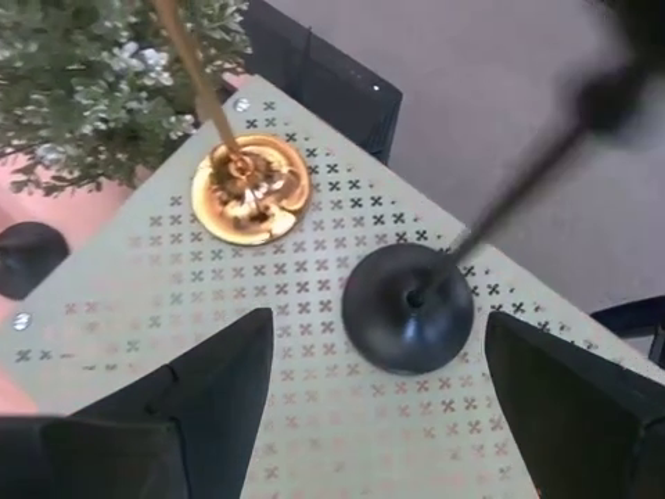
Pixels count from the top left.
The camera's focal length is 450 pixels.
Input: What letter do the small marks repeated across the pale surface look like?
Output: X
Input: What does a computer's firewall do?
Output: A firewall monitors network traffic and blocks connections that its rules don't allow.
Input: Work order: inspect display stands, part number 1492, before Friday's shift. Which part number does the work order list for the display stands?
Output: The work order lists part number 1492.
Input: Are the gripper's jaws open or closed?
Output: Open
Input: Can you see whether the point at (392, 22) or the point at (331, 201) is farther from the camera? Reply in plain English.
Output: In this photo, of the point at (392, 22) and the point at (331, 201), the more distant one is the point at (392, 22).
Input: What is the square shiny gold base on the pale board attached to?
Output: It's round, and attached to a gold rod
